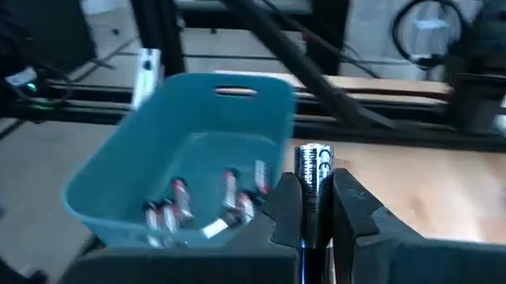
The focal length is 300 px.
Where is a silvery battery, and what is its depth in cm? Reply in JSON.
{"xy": [312, 163], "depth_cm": 10.3}
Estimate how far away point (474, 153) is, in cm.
34.9
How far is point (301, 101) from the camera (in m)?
0.412
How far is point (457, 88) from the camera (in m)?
0.335
